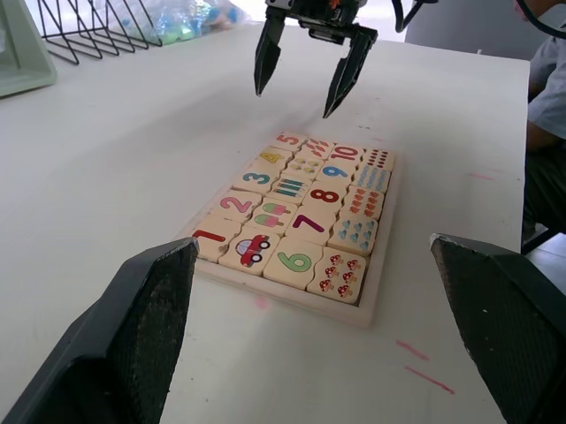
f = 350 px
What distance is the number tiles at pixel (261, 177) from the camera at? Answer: About 11 in from the camera.
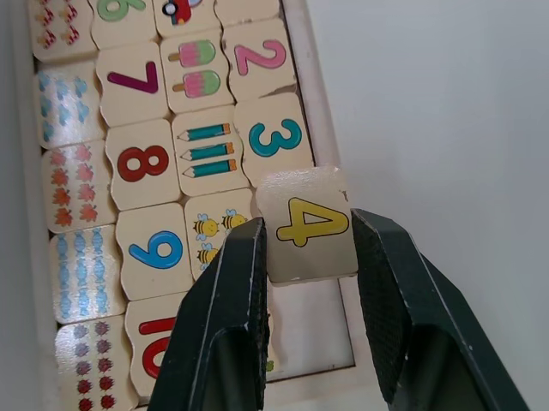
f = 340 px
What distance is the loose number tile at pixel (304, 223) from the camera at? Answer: About 4 in from the camera.
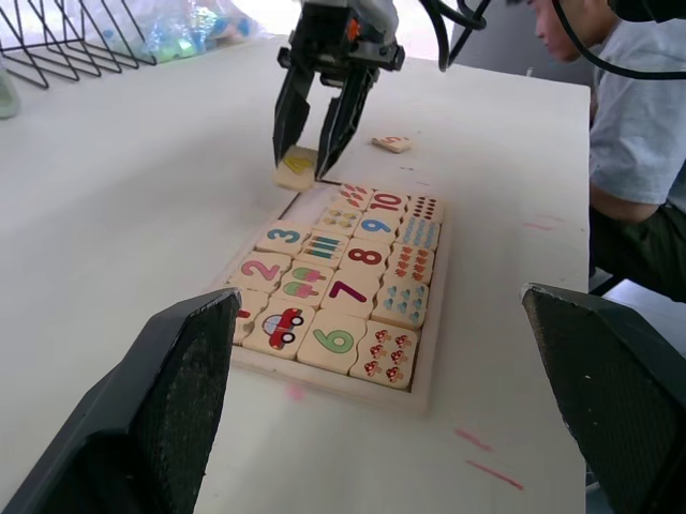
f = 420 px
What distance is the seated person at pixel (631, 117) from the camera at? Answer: About 27 in from the camera.
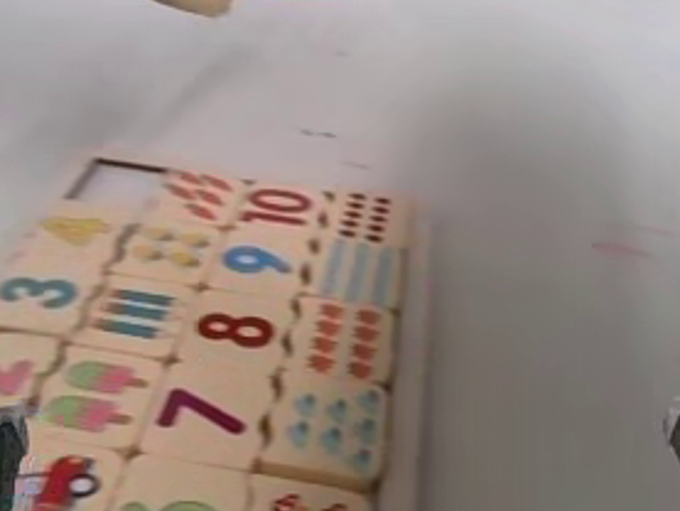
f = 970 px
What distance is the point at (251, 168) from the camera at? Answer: About 14 in from the camera.
